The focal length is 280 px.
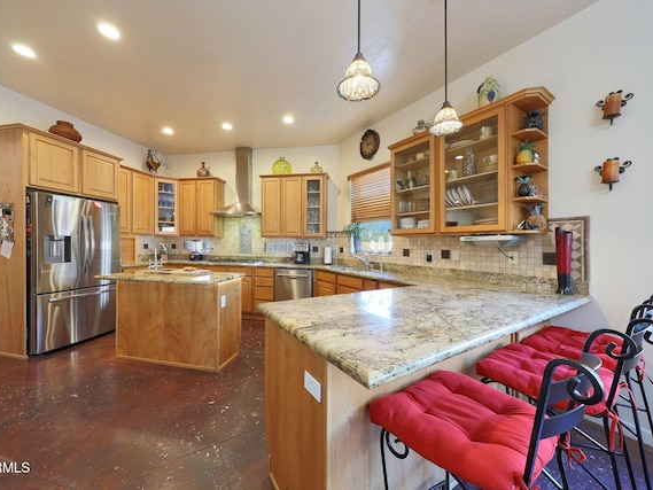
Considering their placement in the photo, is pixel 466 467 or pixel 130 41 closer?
pixel 466 467

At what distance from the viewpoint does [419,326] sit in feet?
3.60

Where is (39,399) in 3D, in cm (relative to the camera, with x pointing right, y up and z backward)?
(-212, -114, -193)

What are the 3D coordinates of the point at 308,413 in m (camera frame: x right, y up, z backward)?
(-0.07, -0.62, -1.01)

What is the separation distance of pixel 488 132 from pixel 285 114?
89.8 inches

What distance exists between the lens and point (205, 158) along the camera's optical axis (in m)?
4.92

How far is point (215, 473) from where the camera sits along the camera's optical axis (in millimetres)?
1402

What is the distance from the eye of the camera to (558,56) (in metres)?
2.12

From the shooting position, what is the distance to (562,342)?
149 cm

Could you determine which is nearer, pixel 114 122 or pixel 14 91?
pixel 14 91

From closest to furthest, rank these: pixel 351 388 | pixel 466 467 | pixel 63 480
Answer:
1. pixel 466 467
2. pixel 351 388
3. pixel 63 480

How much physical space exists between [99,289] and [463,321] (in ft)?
12.7

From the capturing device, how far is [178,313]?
2520mm

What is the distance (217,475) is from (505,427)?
1.39 meters

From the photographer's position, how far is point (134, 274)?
258 cm

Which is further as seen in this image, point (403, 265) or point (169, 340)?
point (403, 265)

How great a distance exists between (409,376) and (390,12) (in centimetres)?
227

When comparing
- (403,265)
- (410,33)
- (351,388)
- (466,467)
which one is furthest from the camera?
(403,265)

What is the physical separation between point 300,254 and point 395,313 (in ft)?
10.6

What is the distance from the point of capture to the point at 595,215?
6.42ft

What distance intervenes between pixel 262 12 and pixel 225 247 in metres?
3.76

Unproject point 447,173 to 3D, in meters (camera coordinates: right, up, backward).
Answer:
(1.08, 0.65, -2.56)

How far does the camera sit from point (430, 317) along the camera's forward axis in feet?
4.07
